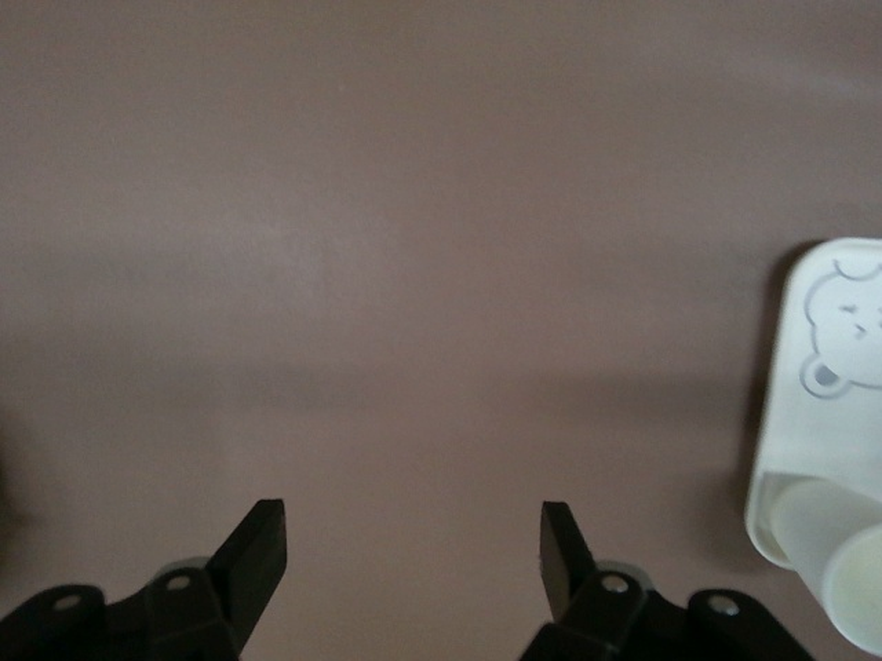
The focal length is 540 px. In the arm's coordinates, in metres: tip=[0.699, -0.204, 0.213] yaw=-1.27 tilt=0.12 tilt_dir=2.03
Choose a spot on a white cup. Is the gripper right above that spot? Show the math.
White cup: at (824, 523)
Spot straight below the gripper: (466, 390)
Offset right in the picture ≈ 0.209 m
Offset up in the picture ≈ -0.064 m
Picture right, in the arm's axes = (cos(yaw), sin(yaw)) = (cos(-1.27), sin(-1.27)) = (0.296, -0.955)
Picture up, in the arm's axes = (-sin(yaw), cos(yaw)) = (0.955, 0.296)
Move = offset right · picture right + offset up · picture up = 0.209 · (0.296, -0.955) + (-0.064) · (0.955, 0.296) = (0.001, -0.219) m
New position = tip + move = (0.699, -0.204) + (0.001, -0.219) = (0.700, -0.423) m
Distance to move = √(0.001² + (-0.219)²) = 0.219 m
Lined up (within 0.02 m)? 0.219 ≥ 0.02, so no
